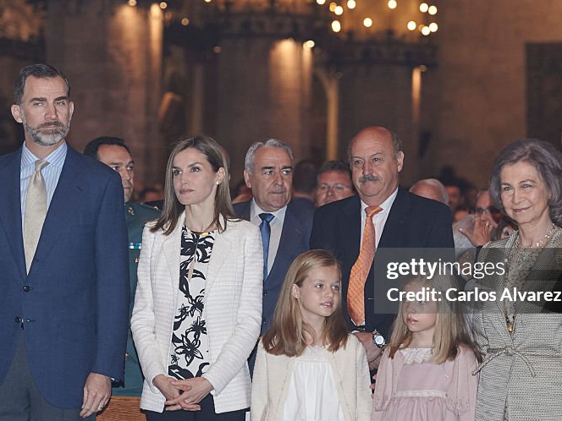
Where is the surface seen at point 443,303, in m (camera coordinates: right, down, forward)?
(0.67, 0.38, 5.00)

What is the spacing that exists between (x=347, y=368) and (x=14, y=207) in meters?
1.51

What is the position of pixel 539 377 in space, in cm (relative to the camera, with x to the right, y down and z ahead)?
(95, 61, 446)

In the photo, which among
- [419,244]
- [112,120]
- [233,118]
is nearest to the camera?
[419,244]

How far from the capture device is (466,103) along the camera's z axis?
2390 centimetres

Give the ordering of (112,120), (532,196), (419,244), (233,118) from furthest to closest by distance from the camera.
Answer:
(233,118) → (112,120) → (419,244) → (532,196)

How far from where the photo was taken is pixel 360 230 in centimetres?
570

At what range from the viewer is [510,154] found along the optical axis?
4549 mm

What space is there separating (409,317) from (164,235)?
3.53ft

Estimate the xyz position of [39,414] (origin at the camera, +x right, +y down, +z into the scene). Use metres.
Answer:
(-0.93, 0.79, 4.72)

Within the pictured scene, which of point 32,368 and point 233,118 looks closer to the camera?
point 32,368

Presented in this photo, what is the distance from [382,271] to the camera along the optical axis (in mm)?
5532

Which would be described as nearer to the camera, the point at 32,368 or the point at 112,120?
the point at 32,368

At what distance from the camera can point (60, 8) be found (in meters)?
14.5

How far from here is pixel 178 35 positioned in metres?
23.5

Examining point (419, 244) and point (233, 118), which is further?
point (233, 118)

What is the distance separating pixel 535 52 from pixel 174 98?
7.20 metres

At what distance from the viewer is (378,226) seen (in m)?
5.68

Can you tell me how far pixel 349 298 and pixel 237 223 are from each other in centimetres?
83

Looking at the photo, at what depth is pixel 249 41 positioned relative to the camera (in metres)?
16.7

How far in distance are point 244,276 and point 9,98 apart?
16.1m

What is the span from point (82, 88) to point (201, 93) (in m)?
10.7

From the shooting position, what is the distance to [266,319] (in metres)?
5.97
